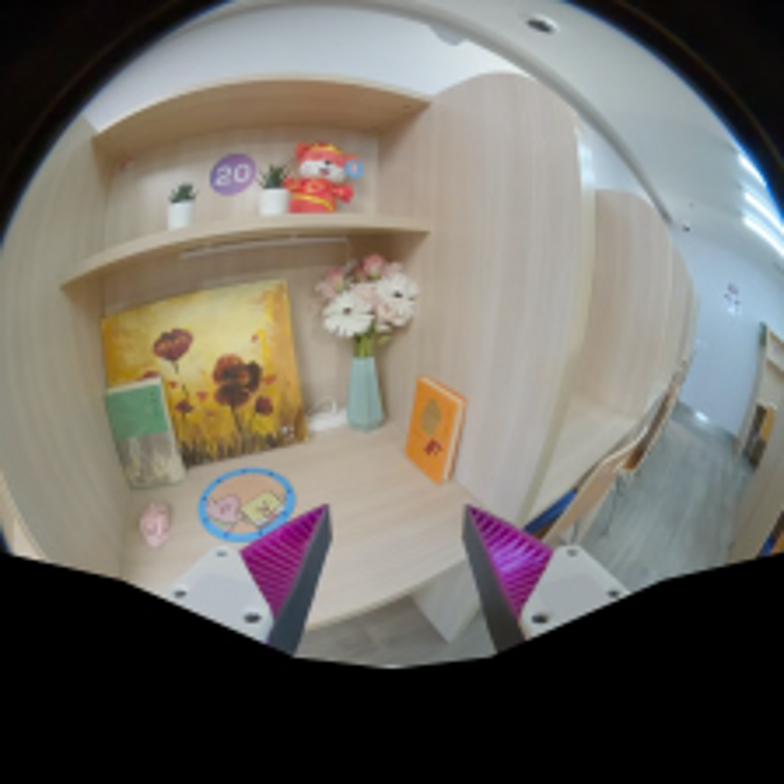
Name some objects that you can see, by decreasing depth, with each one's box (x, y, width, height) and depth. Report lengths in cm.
- white power strip: [308, 410, 38, 24], 82.8 cm
- light blue vase: [346, 357, 39, 73], 76.1 cm
- wooden chair: [542, 430, 106, 116], 64.0 cm
- white and pink flower: [315, 252, 105, 105], 63.4 cm
- yellow flower painting: [102, 280, 206, 186], 61.6 cm
- orange book: [406, 378, 60, 105], 60.9 cm
- red plush toy: [284, 144, 70, 70], 53.3 cm
- blue round plate: [200, 469, 94, 73], 53.2 cm
- purple round sign: [210, 154, 46, 42], 50.3 cm
- green book: [105, 378, 81, 112], 49.3 cm
- small potted plant: [259, 164, 31, 53], 41.8 cm
- pink toy: [140, 504, 32, 42], 40.2 cm
- small potted plant: [168, 182, 28, 46], 35.7 cm

